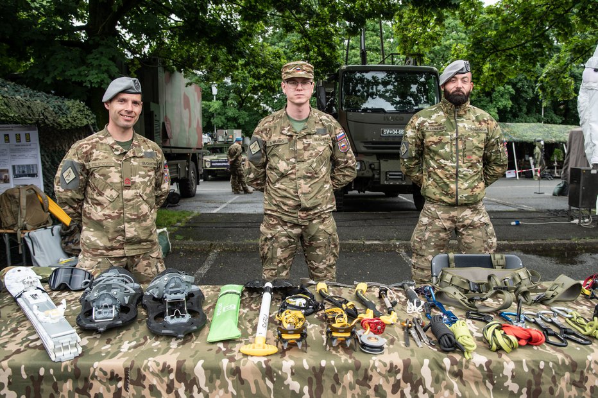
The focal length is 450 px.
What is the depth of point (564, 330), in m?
1.691
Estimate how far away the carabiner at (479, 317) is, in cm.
184.6
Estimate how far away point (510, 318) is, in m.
1.816
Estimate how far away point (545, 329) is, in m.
1.730
